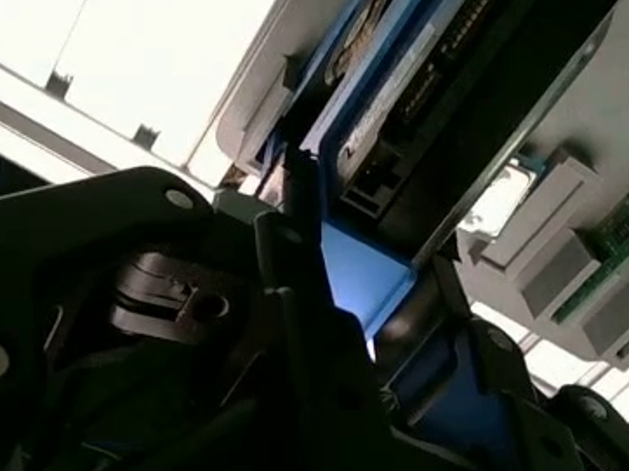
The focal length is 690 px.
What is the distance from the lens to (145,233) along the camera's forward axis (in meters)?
0.099

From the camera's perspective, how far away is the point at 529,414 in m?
0.097

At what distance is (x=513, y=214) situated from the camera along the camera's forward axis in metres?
0.278

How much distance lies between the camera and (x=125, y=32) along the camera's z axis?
26.1cm

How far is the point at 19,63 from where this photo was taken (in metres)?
0.266

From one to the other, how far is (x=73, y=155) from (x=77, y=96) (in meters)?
0.026

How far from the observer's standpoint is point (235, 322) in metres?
0.110

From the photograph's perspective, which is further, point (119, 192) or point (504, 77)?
point (504, 77)

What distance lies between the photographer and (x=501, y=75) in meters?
0.132

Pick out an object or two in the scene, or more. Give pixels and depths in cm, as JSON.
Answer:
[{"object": "disk", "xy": [457, 11], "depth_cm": 13.3}]

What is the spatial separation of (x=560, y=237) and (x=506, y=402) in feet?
0.674

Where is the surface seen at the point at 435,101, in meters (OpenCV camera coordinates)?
(0.023, -0.026, 0.136)

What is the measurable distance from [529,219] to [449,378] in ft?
0.584

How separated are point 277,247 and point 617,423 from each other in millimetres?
65

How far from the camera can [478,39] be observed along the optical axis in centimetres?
13.3

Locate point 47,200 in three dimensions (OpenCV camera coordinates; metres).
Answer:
(-0.037, -0.005, 0.094)

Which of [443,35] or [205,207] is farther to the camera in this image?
[443,35]

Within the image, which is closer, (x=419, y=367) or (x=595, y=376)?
(x=419, y=367)
